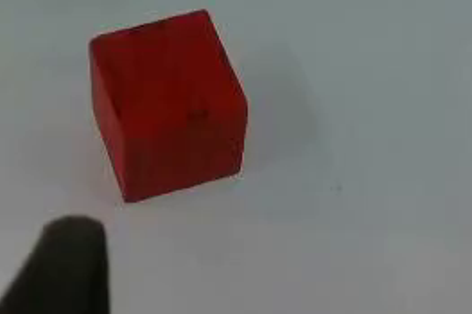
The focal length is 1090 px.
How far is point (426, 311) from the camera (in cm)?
39.5
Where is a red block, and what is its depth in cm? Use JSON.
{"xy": [167, 90], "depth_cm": 40.0}
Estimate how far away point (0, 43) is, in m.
0.47
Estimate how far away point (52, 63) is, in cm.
46.6
